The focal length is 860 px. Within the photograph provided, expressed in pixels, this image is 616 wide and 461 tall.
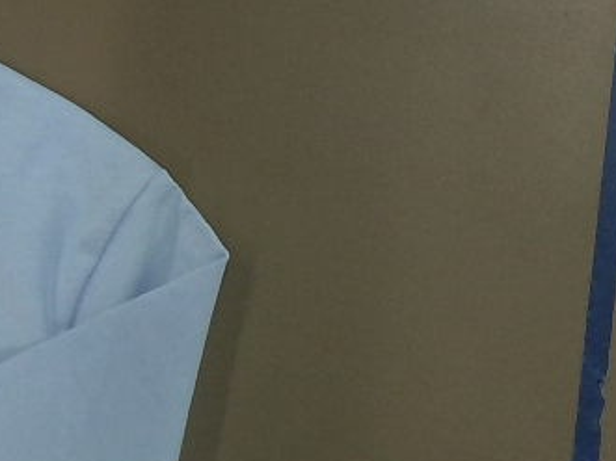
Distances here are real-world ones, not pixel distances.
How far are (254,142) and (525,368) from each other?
0.14 metres

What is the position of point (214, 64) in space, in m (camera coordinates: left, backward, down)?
(0.039, -0.362, -0.070)

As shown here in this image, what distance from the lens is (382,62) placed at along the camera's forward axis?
1.163 ft

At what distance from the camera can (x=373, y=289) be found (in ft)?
1.12

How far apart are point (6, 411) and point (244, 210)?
122mm

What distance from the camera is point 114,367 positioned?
35.0 centimetres

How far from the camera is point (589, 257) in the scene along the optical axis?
1.098 ft

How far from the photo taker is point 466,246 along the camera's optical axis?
0.34 m

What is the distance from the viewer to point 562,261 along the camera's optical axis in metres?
0.34

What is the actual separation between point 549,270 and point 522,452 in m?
0.07

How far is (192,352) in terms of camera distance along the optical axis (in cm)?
34.7

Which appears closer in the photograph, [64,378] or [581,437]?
[581,437]

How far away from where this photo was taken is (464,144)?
0.35 meters

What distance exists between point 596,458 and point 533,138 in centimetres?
12.7

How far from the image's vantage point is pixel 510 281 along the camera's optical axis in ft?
1.10

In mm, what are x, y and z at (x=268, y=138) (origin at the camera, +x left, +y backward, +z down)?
(16, -356, -38)

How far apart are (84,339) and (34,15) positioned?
0.458 ft

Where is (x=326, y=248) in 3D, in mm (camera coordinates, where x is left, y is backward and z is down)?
(-8, -347, 7)

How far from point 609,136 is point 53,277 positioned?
0.762 feet

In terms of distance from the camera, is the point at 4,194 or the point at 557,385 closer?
the point at 557,385
